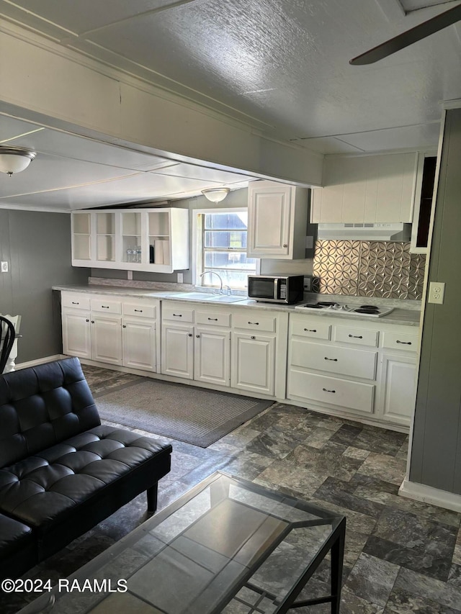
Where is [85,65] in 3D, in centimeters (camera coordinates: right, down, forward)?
(-59, -97, 185)

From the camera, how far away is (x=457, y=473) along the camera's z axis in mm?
2676

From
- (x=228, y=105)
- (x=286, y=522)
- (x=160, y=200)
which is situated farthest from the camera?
(x=160, y=200)

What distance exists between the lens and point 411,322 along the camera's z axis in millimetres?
3533

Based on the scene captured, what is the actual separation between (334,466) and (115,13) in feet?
9.39

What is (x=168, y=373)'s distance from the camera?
492 cm

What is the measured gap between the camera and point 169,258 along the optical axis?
17.0ft

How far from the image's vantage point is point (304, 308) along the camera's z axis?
4.05m

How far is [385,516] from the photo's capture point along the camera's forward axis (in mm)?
2600

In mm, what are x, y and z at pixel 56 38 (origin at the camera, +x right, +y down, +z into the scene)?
(-638, -985, 1680)

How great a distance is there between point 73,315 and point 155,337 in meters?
1.29

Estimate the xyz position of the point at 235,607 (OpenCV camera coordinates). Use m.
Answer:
(0.02, 0.97, 1.47)

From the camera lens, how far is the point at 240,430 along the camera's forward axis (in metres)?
3.70

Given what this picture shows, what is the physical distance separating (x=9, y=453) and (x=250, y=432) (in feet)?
6.29

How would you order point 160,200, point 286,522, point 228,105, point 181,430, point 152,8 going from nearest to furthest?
point 152,8, point 286,522, point 228,105, point 181,430, point 160,200

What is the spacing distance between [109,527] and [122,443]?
1.46 feet

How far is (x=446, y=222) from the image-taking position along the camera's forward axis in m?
2.56

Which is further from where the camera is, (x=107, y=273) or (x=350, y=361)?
(x=107, y=273)

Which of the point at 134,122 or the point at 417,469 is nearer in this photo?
the point at 134,122

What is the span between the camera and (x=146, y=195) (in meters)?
4.77

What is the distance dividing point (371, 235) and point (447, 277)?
4.78ft

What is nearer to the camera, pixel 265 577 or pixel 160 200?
pixel 265 577

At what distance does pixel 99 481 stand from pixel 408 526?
1.68 m
